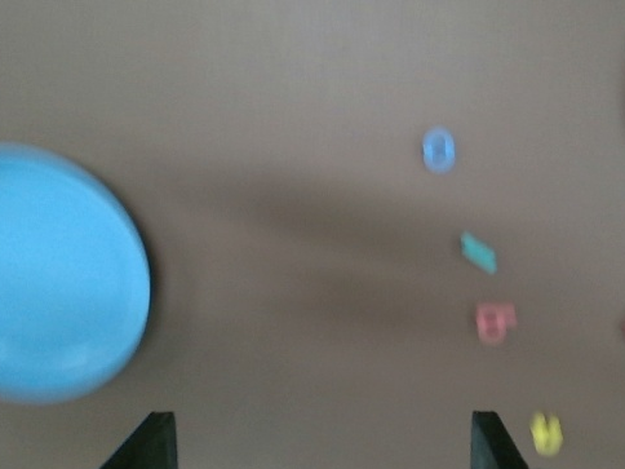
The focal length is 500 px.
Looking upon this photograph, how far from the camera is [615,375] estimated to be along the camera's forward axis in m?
0.431

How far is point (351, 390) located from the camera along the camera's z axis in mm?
445

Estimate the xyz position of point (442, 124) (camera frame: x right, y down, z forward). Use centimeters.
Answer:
(10.2, -8.6, 38.4)

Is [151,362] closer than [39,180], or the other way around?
[39,180]

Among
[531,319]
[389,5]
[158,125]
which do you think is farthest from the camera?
[531,319]

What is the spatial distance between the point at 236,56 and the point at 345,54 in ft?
0.266

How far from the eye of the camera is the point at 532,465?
18.04 inches

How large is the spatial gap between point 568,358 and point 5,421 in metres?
0.504

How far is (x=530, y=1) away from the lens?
358 millimetres

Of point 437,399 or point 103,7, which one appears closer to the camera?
point 103,7

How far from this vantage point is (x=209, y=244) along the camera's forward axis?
0.416 metres

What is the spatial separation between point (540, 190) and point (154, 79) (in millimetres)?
314

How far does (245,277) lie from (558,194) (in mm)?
266

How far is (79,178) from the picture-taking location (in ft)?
1.277

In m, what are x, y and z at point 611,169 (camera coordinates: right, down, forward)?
(0.243, -0.053, 0.386)

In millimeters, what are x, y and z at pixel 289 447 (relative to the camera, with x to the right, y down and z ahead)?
(-20, 195, 461)

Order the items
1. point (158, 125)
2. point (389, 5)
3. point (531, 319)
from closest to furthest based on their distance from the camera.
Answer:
1. point (389, 5)
2. point (158, 125)
3. point (531, 319)

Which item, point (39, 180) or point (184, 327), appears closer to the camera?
point (39, 180)

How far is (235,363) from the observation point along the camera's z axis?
44.2 centimetres

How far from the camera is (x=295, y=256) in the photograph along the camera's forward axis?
0.416 m

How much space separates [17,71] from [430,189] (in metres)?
0.325

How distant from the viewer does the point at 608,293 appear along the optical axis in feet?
1.352

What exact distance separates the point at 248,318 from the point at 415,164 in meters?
0.189
